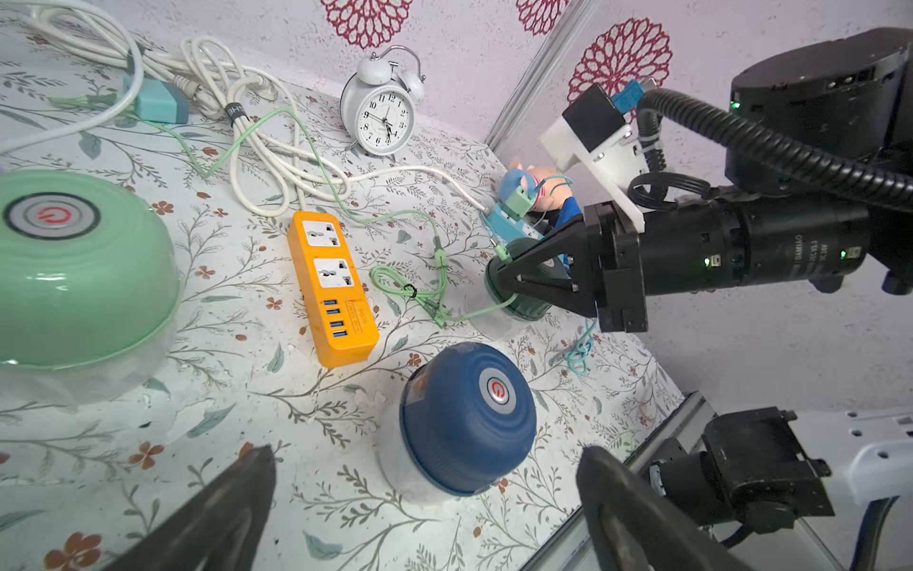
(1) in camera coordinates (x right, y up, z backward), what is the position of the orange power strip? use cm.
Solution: (-7.7, -3.6, -27.4)
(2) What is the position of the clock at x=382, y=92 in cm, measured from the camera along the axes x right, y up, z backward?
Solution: (-7.3, 25.1, -44.9)
